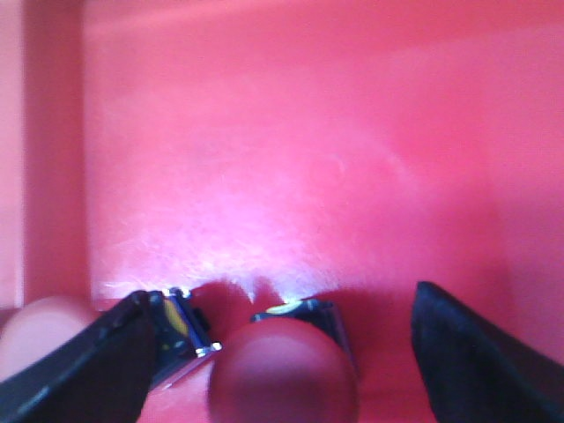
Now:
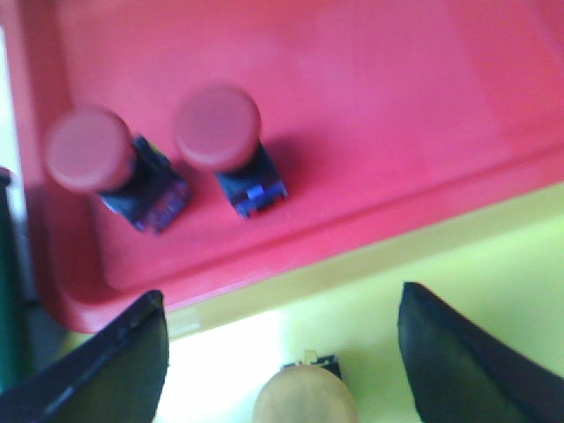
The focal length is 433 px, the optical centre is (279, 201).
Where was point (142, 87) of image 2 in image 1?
[180, 146]
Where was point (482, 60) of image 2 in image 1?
out of view
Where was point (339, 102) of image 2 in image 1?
[468, 244]
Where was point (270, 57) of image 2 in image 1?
[374, 142]
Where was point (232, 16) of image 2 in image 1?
[327, 60]
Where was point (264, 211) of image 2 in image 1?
hidden
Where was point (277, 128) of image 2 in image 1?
[364, 260]
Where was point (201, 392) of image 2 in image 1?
out of view
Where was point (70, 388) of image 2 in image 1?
on the gripper
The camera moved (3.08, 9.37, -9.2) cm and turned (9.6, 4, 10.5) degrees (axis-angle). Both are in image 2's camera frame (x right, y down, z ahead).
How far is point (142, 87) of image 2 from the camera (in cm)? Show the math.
In image 1: (180, 146)
Lens distortion: small
Without the rotation = (180, 146) rotated by (-9.6, -4, -10.5) degrees = (146, 240)
Parallax in y = 240 - 87 = 153 px
Pixels from centre = 240 - 201 = 39 px
Depth = (focal length * move down - pixels from centre * move ahead) / parallax = (433 * 9.37 - 39 * (-9.2)) / 153 = (4057.21 - (-358.8)) / 153 = 4416.01 / 153 = 28.9 cm
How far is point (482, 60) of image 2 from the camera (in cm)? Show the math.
In image 1: out of view, so can't triangulate
Depth ≈ 25.9 cm
